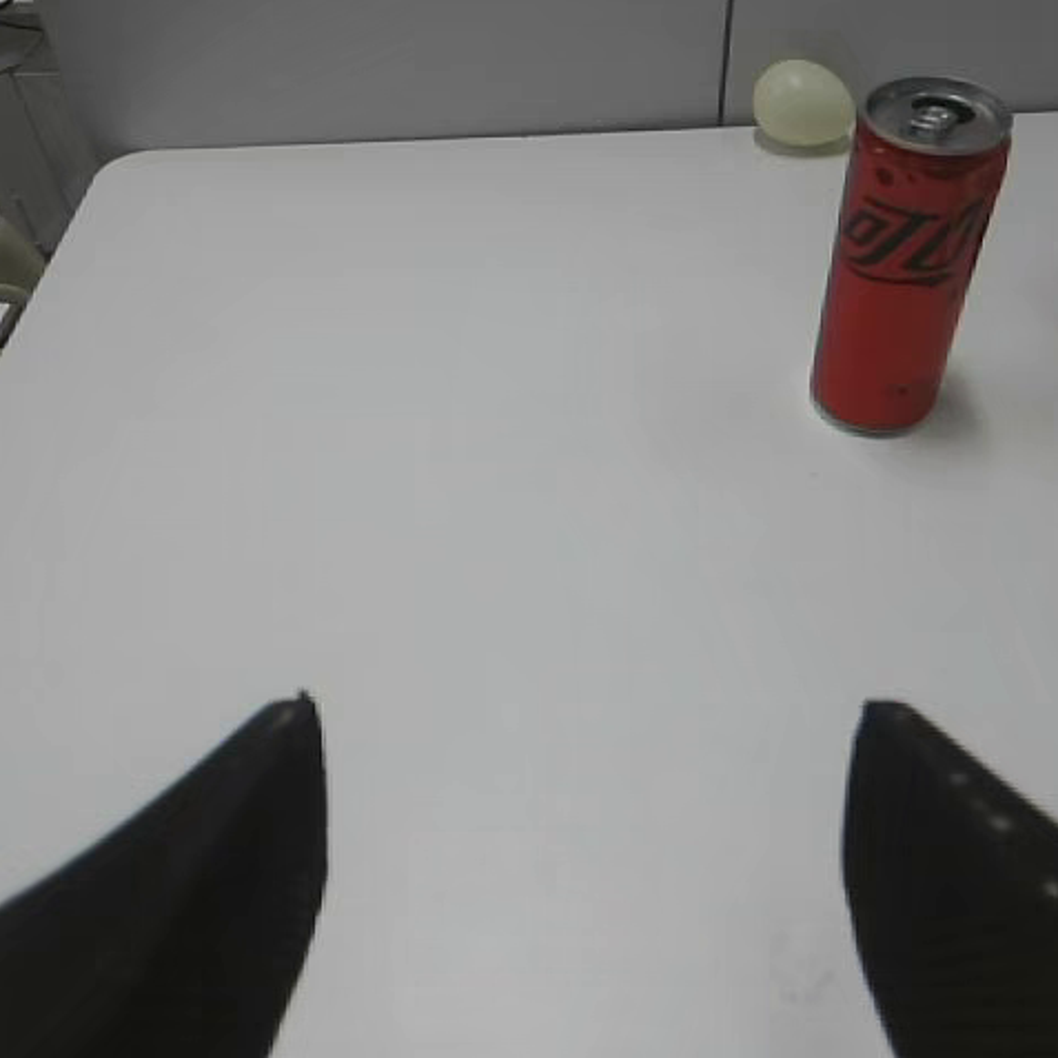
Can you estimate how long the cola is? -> About 14.3 cm.
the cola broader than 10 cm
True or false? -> False.
